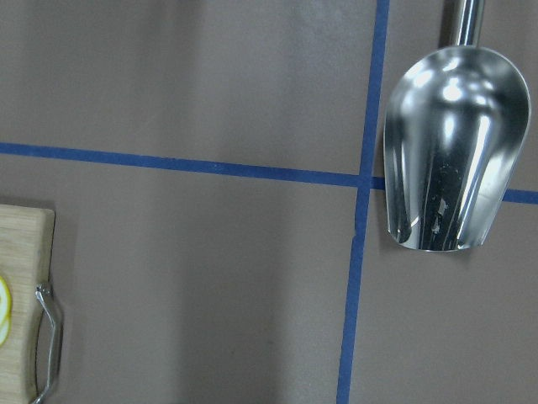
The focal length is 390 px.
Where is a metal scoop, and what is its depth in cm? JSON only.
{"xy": [458, 109], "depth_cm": 27.3}
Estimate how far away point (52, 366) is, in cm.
33.6
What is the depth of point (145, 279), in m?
0.331
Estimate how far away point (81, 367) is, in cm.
33.5
